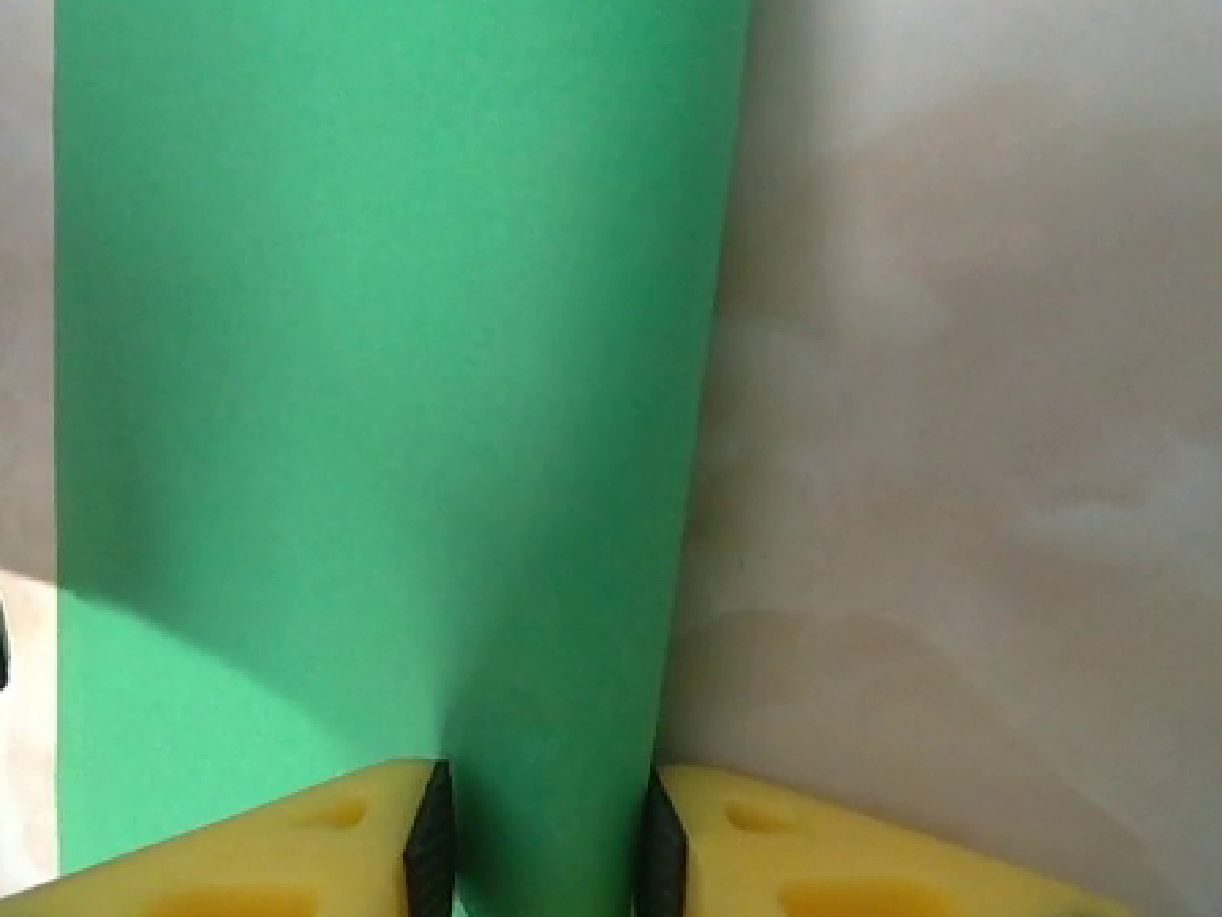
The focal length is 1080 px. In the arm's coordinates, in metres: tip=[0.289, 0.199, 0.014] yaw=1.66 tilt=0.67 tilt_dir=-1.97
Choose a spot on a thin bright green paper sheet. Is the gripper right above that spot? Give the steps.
Thin bright green paper sheet: pixel (401, 20)
Spot straight below the gripper: (551, 810)
Gap right in the picture ≈ -0.013 m
Gap up in the picture ≈ 0.067 m
Picture right, in the arm's axes = (cos(yaw), sin(yaw)) = (cos(1.66), sin(1.66)) = (-0.089, 0.996)
Picture up, in the arm's axes = (-sin(yaw), cos(yaw)) = (-0.996, -0.089)
Move = gap right × picture right + gap up × picture up = -0.013 × (-0.089, 0.996) + 0.067 × (-0.996, -0.089) = (-0.066, -0.019) m
Goal = tip + move = (0.289, 0.199) + (-0.066, -0.019) = (0.223, 0.180) m
Length of the move = √((-0.066)² + (-0.019)²) = 0.069 m
Lined up (within 0.02 m)? 0.069 ≥ 0.02, so no
